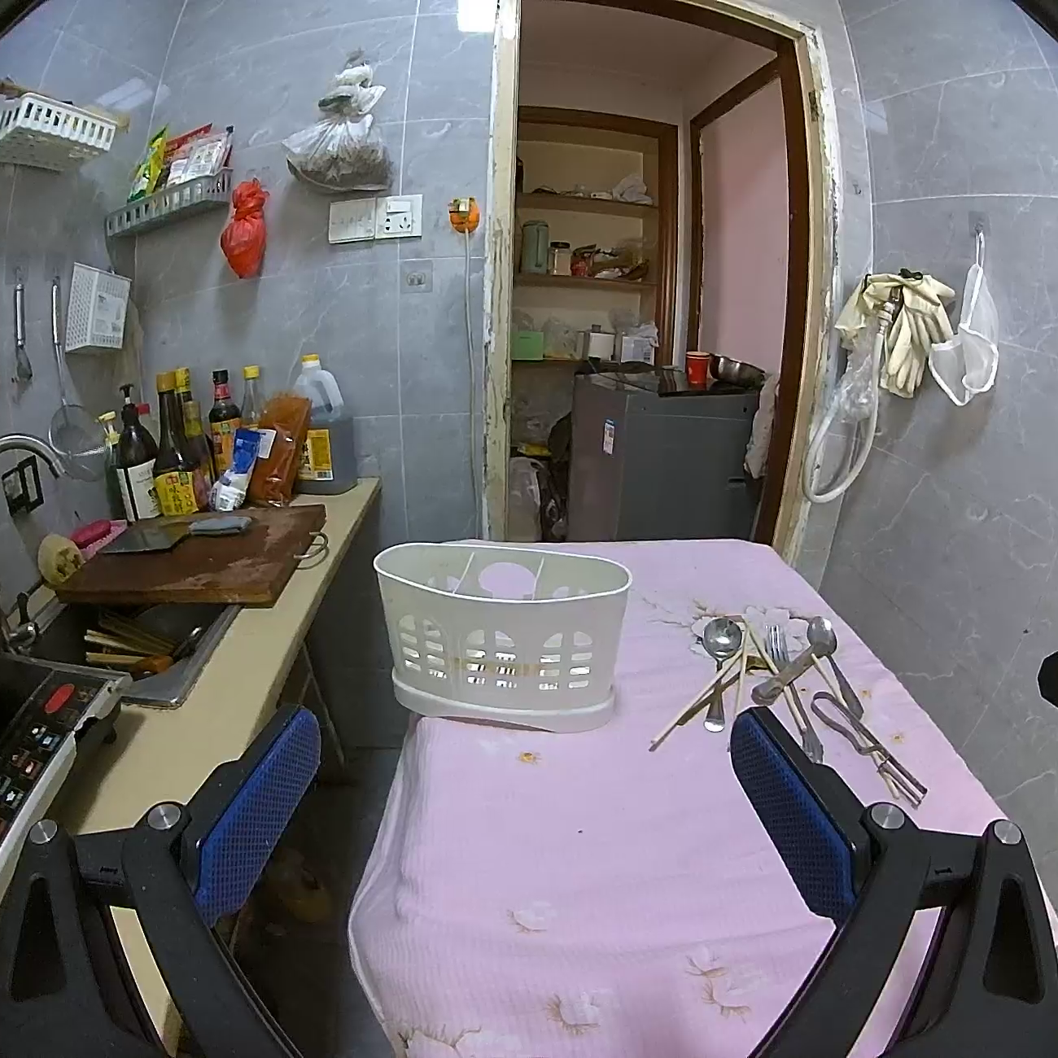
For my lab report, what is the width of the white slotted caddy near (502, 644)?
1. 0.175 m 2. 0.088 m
1. 0.175 m
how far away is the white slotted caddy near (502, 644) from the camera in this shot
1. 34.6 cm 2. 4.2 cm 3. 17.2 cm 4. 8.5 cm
1. 34.6 cm
